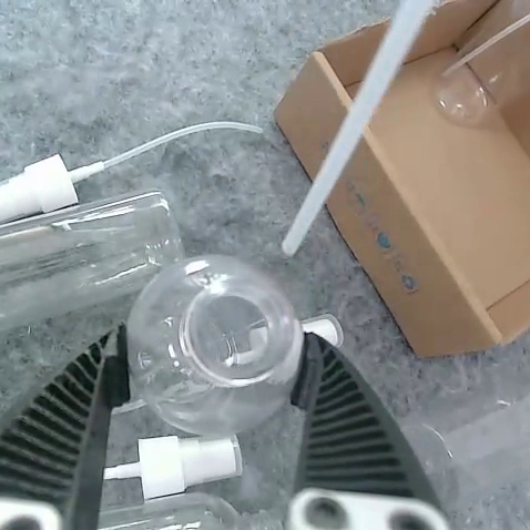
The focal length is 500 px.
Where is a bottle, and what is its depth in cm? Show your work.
Pixel: (37, 268)
Edges: (24, 221), (49, 316)
Size in pixels = sqrt((49 - 24)^2 + (316 - 221)^2) = 98 px
Real size ≈ 4.3 cm
Depth = focal length * real size / size in pixels = 500 * 4.3 / 98 = 21.9 cm
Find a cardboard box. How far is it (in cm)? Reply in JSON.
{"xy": [434, 205], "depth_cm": 29.9}
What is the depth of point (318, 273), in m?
0.263
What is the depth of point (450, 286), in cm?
22.5
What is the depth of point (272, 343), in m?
0.126
